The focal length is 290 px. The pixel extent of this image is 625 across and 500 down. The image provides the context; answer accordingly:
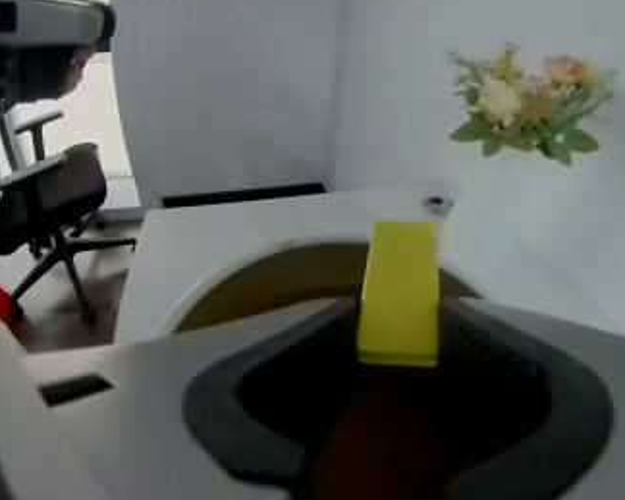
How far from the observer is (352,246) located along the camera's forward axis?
187mm

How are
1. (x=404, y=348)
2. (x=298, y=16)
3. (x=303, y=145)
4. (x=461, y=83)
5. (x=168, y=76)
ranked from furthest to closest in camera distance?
1. (x=303, y=145)
2. (x=168, y=76)
3. (x=298, y=16)
4. (x=461, y=83)
5. (x=404, y=348)

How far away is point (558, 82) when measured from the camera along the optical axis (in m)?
0.182

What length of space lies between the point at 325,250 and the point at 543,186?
1.304 feet

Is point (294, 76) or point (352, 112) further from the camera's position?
point (294, 76)

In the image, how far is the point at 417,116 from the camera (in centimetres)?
66.2

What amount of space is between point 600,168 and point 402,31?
0.664 metres

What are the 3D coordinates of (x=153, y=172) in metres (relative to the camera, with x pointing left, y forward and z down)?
(0.874, 1.533, -0.363)

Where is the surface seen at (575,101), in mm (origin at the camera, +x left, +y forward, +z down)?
(-259, 184, -134)

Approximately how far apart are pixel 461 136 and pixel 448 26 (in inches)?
16.26

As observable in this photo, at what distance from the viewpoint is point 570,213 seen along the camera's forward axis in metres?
0.324

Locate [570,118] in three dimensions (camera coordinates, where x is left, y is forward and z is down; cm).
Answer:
(-26.0, 19.9, -12.0)

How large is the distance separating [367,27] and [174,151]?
1146mm

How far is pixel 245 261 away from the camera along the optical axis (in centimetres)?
17.4

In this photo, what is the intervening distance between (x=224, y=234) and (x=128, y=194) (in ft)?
5.278

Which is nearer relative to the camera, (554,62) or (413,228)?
(413,228)

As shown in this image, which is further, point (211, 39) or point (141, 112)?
point (141, 112)

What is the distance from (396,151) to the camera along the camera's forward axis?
0.817 metres

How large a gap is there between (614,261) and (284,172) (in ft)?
5.084

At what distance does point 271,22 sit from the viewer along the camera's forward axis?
3.569 ft

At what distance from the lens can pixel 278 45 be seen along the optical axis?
1166mm

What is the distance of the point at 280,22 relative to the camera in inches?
43.02

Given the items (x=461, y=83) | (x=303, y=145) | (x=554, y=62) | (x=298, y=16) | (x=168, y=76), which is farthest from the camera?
(x=303, y=145)
